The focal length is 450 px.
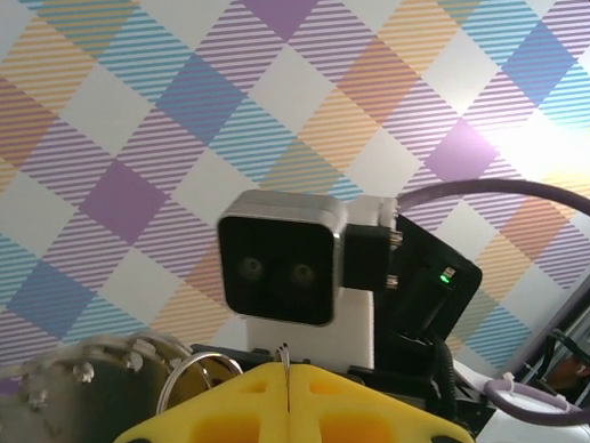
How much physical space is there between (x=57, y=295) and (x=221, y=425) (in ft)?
2.11

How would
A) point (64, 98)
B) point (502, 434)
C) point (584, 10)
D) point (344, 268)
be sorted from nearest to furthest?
point (344, 268), point (502, 434), point (64, 98), point (584, 10)

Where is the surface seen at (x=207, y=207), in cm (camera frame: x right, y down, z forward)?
(-12.5, -2.0, 63.4)

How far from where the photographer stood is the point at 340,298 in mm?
161

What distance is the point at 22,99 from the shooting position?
56.3cm

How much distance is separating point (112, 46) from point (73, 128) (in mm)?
118

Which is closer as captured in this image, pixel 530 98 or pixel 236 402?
pixel 236 402

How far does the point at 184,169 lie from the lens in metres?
0.62

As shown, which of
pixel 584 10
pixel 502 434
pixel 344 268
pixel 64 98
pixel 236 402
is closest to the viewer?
pixel 236 402

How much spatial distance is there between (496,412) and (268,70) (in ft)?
1.58

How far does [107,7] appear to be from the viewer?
557mm

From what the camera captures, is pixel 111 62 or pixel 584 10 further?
pixel 584 10

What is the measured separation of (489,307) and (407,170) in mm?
279

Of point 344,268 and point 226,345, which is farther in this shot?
point 226,345

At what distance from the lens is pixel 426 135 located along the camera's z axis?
665 mm

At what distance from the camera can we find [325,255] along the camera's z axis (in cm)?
14.6

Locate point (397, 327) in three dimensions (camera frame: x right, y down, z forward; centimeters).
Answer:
(5.4, 5.6, 23.9)

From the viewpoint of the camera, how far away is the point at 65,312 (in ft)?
2.06

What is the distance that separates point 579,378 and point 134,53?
2.801 ft

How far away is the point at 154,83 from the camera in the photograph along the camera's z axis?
586 millimetres

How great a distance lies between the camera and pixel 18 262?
1.981 feet

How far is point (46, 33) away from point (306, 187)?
0.39 m

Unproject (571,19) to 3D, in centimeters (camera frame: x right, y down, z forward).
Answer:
(40.5, -29.5, 65.7)
